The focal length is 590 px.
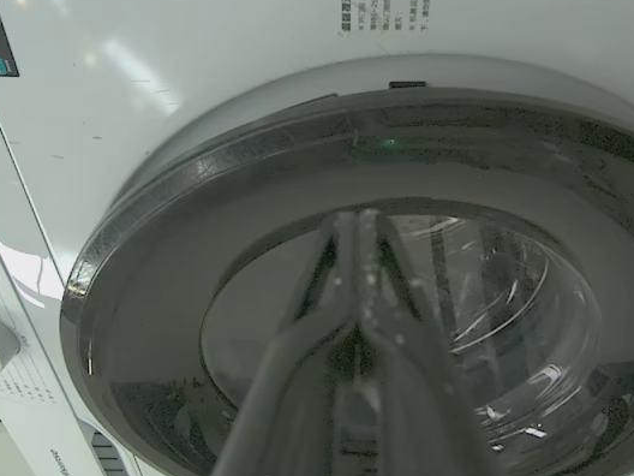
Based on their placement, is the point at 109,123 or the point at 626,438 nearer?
the point at 109,123

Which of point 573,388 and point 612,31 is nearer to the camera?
point 612,31

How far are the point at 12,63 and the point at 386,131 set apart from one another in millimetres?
228

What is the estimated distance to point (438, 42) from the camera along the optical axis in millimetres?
306

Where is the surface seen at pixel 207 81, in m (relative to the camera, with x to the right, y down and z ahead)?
(-0.062, -0.088, 0.328)

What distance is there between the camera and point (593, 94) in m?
0.32

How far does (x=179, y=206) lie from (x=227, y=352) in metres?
0.17

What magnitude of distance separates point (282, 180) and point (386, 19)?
101mm

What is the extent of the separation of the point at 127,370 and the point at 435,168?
0.27 m

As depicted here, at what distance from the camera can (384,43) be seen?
0.31 m

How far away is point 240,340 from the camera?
446 millimetres

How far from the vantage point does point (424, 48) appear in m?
0.31

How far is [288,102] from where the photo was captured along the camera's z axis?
0.32 metres

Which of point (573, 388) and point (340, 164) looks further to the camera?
point (573, 388)

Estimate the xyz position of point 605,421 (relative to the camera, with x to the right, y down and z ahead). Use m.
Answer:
(0.237, 0.151, 0.476)

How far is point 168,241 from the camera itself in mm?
340

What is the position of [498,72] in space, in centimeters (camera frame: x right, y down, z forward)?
(10.0, -9.1, 31.4)

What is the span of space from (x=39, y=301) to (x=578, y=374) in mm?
430

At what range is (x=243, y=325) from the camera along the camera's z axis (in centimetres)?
42.9

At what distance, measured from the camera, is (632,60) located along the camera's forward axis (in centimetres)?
31.2

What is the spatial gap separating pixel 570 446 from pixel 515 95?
351 millimetres
